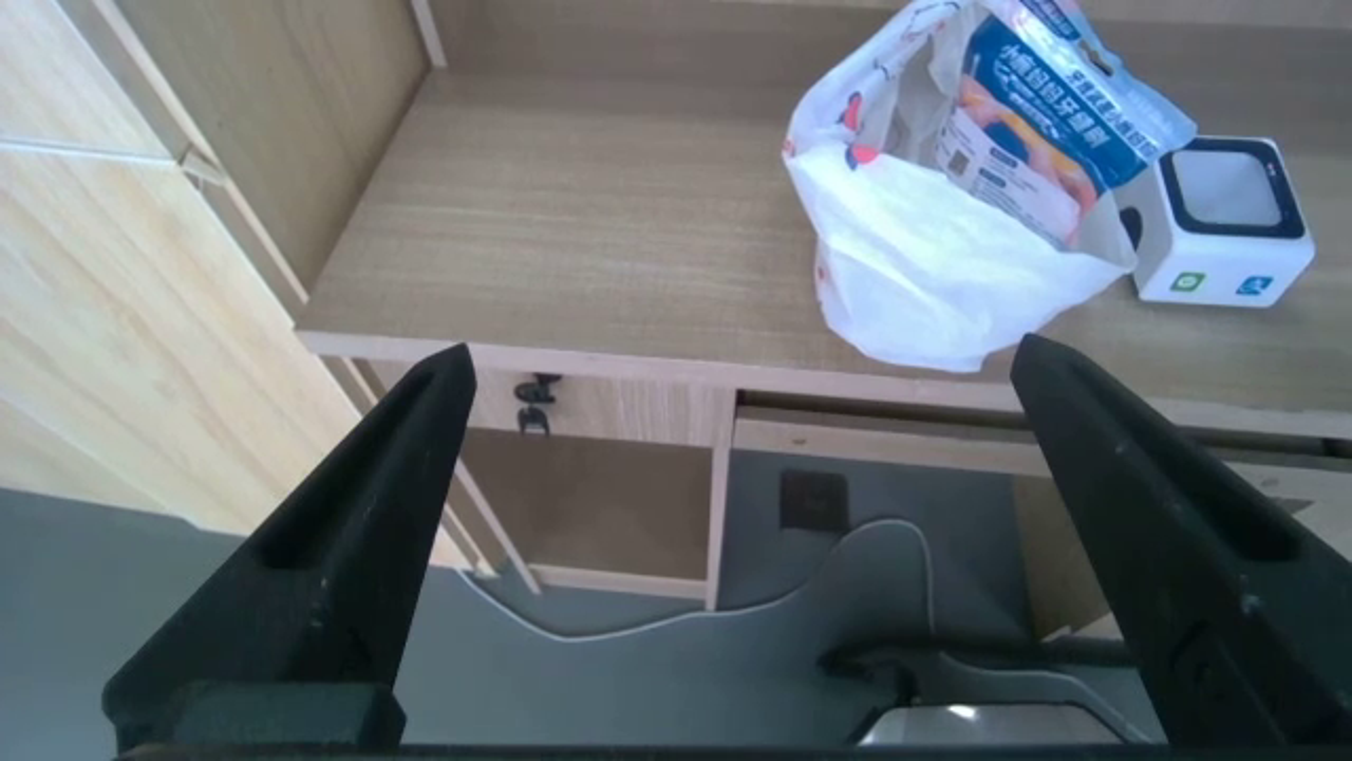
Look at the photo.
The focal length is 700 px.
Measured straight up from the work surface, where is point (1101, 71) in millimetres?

Its height is 151 millimeters.

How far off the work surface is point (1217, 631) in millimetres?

It's 304 millimeters up.

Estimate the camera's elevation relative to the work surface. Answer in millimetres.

It's 385 millimeters up.

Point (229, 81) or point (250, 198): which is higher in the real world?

It's point (229, 81).

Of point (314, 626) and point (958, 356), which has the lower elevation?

Point (958, 356) is lower.

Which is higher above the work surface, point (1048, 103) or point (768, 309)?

It's point (1048, 103).

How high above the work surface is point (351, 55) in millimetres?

Its height is 66 millimeters.

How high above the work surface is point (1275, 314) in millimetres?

Its height is 0 millimeters.

